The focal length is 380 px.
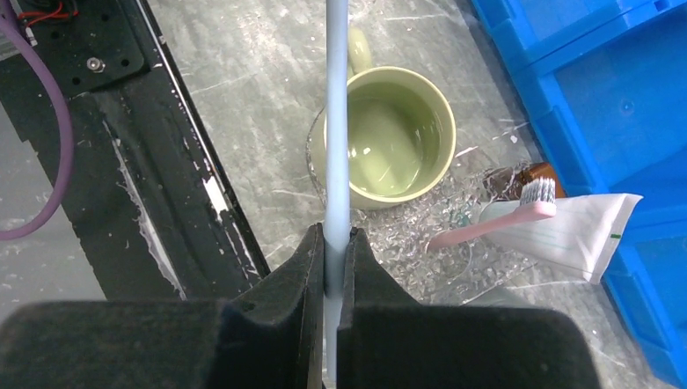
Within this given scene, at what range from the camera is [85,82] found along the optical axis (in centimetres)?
30.9

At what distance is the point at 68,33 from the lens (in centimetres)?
30.8

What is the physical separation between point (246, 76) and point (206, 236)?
0.142 metres

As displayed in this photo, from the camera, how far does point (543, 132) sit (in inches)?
12.90

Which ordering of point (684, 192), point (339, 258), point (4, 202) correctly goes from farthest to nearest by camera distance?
point (4, 202) > point (684, 192) > point (339, 258)

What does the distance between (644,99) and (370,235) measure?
310mm

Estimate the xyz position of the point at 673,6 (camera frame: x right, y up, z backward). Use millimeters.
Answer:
(228, 130, -253)

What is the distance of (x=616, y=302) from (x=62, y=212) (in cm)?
48.3

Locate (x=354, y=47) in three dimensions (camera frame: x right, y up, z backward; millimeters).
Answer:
(8, 101, -260)

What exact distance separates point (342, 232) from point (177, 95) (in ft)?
0.861

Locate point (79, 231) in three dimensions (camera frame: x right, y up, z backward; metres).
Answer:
(-0.212, -0.030, -0.310)

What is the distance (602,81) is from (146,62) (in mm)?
424

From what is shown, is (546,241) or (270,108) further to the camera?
(270,108)

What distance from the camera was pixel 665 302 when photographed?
36.7 centimetres

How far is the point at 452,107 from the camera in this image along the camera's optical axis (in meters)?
0.351

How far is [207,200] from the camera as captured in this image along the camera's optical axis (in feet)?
1.068

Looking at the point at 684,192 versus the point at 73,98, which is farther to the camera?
the point at 73,98

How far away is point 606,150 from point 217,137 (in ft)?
1.206

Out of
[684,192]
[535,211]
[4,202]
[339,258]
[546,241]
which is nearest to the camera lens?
[339,258]

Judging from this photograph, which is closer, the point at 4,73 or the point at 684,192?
the point at 684,192

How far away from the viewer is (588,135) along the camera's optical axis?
0.363 m

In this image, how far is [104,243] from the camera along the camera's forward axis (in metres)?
0.312

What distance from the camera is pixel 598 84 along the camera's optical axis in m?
0.365
